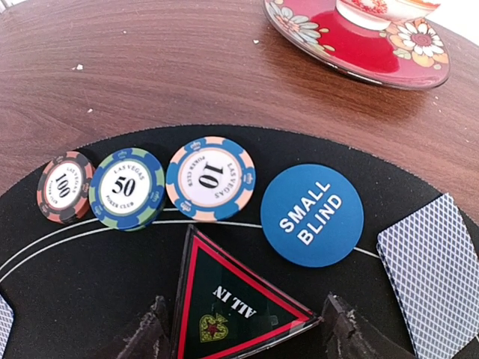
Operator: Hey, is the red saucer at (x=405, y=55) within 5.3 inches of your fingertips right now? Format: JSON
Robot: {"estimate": false}
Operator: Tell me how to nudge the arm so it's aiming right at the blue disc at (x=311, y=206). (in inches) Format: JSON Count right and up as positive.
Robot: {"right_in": 1.1, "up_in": 1.2}
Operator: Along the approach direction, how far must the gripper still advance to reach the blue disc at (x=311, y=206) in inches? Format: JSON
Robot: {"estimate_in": 1.3}
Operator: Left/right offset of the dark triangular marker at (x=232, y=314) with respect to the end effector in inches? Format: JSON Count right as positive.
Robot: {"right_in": -0.2}
